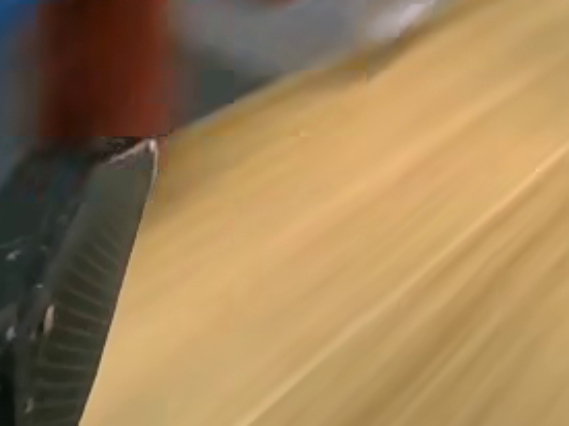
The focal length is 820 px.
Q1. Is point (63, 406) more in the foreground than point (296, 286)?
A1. yes

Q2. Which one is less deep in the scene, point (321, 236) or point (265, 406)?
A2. point (265, 406)

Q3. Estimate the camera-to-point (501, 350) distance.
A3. approx. 0.272 metres

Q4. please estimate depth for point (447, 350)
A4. approx. 0.271 metres

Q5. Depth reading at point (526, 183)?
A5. approx. 0.324 metres

